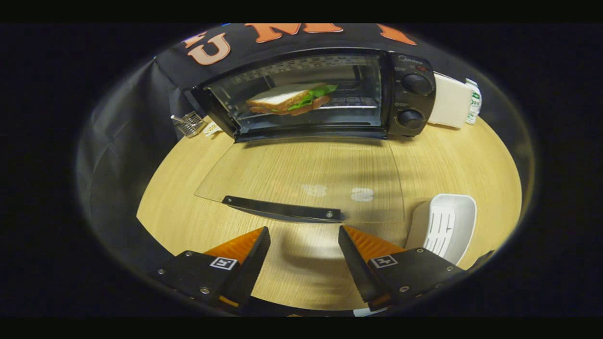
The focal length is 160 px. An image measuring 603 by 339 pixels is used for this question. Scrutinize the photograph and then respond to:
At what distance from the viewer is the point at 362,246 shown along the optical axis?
0.095 metres

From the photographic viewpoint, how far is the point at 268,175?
0.257 metres

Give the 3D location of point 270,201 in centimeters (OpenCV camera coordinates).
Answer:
(-4.7, 5.5, 22.8)

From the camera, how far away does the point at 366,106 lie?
7.64 inches

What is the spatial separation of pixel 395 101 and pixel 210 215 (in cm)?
35.2

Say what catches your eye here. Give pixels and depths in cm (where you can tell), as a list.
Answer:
- sandwich [289,98]: 20.8 cm
- toaster oven [319,94]: 20.9 cm
- glass door [300,169]
- white tray [445,227]

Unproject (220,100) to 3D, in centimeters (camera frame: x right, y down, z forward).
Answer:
(-15.4, -15.2, 24.4)

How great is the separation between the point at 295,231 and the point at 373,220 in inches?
4.12

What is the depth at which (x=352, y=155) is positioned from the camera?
232mm

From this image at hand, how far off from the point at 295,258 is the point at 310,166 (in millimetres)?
155

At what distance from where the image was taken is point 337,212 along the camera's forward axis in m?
0.177

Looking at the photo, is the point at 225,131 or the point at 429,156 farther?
the point at 225,131

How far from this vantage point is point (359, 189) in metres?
0.203

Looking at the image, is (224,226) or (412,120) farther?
(224,226)

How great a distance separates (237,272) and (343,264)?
136 mm

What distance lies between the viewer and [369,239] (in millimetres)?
105

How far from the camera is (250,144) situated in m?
0.324

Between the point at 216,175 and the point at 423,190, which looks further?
the point at 216,175
